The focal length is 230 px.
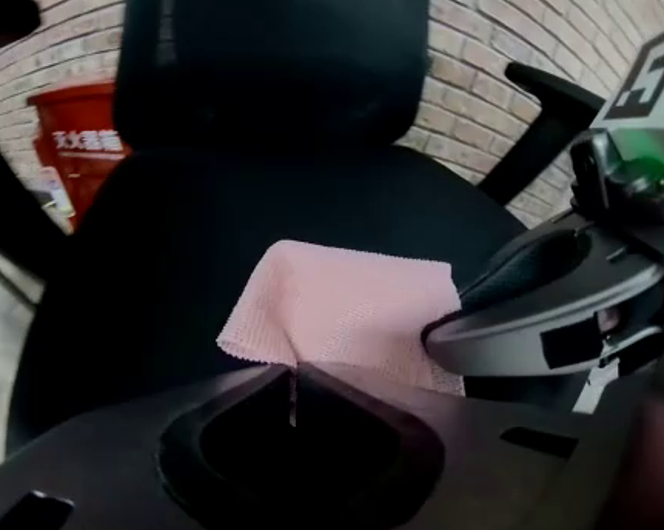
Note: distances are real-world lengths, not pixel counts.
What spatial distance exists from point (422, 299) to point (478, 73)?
597 mm

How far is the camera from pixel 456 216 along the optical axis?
0.266 meters

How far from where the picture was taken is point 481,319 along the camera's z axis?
0.097m

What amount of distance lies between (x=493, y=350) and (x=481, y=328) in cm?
1.1

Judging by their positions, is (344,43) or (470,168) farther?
(470,168)

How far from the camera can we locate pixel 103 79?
0.735 ft

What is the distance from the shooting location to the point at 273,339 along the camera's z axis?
0.114m

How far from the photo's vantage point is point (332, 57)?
0.255 meters

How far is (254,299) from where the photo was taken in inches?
4.75

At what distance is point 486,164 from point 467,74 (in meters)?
0.247

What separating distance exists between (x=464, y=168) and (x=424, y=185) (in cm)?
40.6

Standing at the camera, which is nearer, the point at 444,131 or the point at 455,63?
the point at 455,63

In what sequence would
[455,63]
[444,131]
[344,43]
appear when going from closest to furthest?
[344,43], [455,63], [444,131]

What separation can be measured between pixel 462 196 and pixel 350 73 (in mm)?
238

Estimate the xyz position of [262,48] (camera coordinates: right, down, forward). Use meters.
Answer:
(-0.074, -0.268, 0.211)

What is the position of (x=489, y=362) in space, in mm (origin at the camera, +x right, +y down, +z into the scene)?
(69, 43, 92)

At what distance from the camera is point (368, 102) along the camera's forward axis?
0.333m

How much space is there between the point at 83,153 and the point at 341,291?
0.619 metres

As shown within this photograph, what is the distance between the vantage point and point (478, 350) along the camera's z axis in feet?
0.311

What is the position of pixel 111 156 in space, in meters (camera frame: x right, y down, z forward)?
(-0.447, -0.224, 0.319)

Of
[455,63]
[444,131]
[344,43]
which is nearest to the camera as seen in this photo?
[344,43]

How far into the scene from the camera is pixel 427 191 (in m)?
0.292
